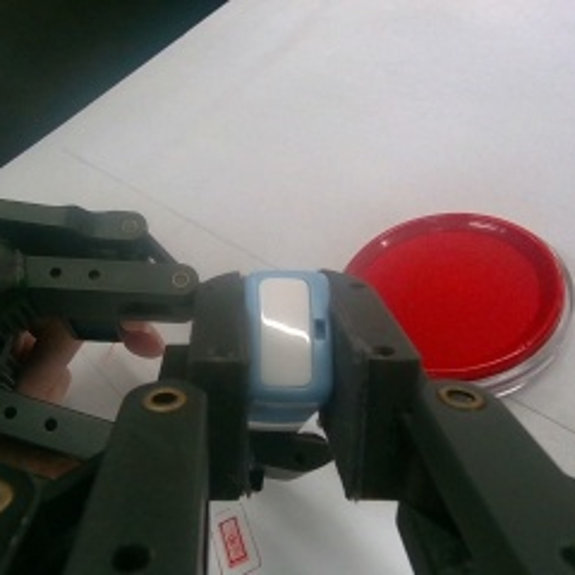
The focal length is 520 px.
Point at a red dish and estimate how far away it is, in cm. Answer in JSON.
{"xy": [458, 293], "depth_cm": 18.4}
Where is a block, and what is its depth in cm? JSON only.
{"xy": [283, 315], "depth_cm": 9.0}
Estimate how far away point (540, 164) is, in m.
0.23
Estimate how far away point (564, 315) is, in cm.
16.3
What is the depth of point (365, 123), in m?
0.30
